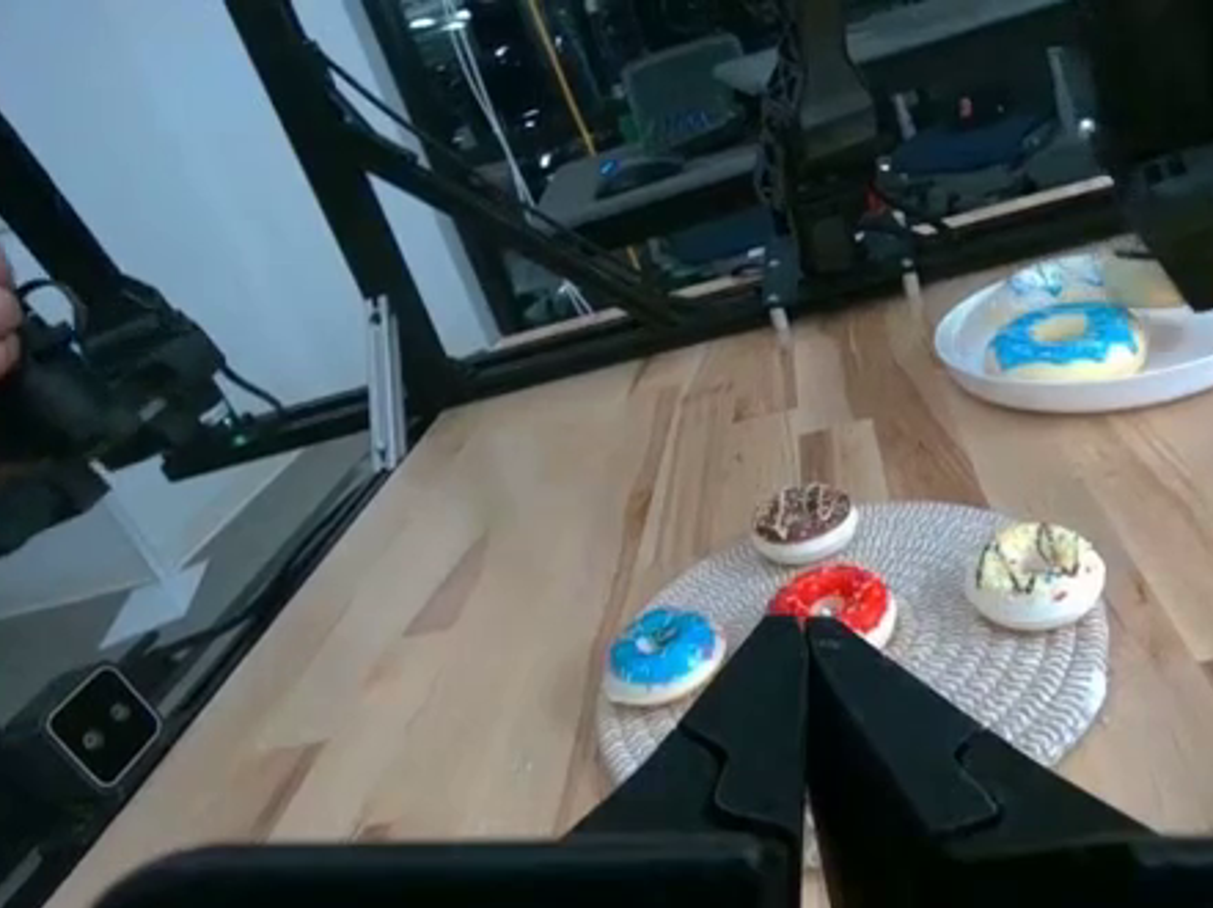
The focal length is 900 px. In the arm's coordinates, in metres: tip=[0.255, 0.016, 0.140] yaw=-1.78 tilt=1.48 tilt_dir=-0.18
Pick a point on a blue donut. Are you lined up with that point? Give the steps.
Blue donut: at (1019, 348)
Going straight down, the gripper lands: below the image
Gap right in the image: about 0.118 m
Gap up in the image: about 0.373 m
Image right, in the arm's axes = (cos(yaw), sin(yaw)) = (cos(-1.78), sin(-1.78)) = (-0.208, -0.978)
Image up, in the arm's axes = (-sin(yaw), cos(yaw)) = (0.978, -0.208)
Move = gap right * image right + gap up * image up = 0.118 * (-0.208, -0.978) + 0.373 * (0.978, -0.208) = (0.340, -0.193) m
Goal = tip + move = (0.255, 0.016) + (0.340, -0.193) = (0.595, -0.177) m
Length of the move = sqrt(0.340^2 + (-0.193)^2) = 0.391 m
Lined up (within 0.02 m)? 0.391 >= 0.02, so no
